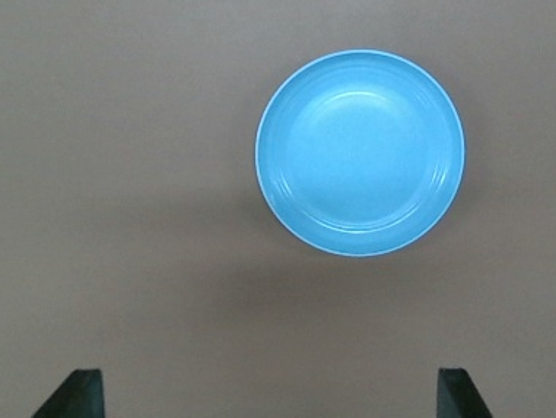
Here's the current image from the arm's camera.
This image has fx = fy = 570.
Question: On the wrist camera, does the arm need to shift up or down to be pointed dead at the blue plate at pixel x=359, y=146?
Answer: up

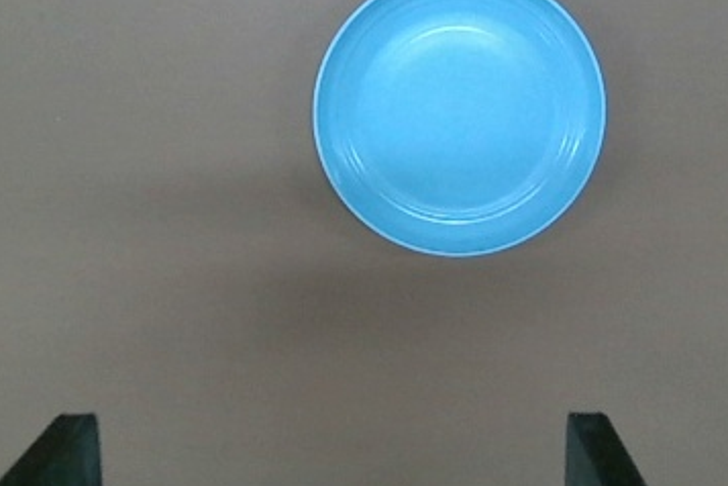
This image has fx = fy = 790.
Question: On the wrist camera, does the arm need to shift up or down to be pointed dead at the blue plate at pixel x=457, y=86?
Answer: up

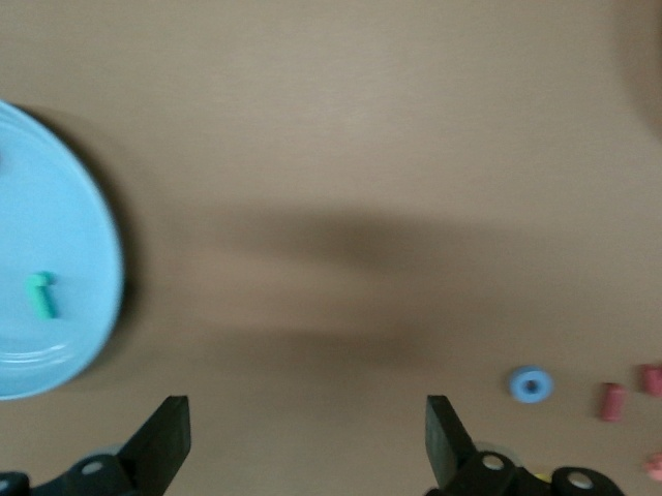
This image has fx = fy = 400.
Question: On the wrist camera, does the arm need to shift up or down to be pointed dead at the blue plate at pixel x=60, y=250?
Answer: up

